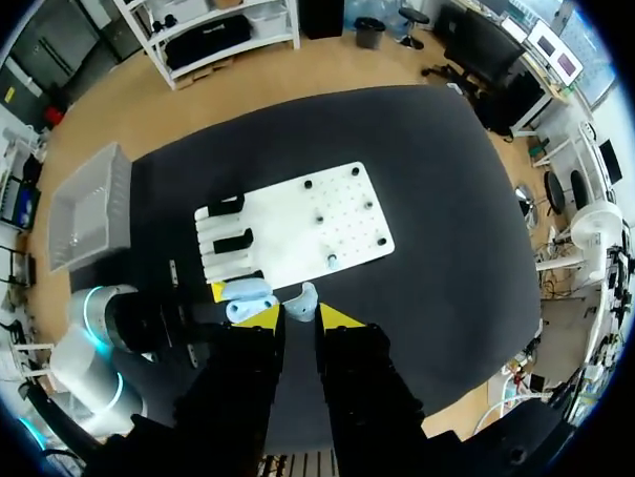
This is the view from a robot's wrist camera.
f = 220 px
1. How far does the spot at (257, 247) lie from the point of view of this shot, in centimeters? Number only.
32.8
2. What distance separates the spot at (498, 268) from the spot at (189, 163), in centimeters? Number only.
63.6
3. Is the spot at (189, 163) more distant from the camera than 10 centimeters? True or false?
True
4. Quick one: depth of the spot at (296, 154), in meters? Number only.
0.362
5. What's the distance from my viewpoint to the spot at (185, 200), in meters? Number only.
0.348
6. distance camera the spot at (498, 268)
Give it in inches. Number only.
12.8
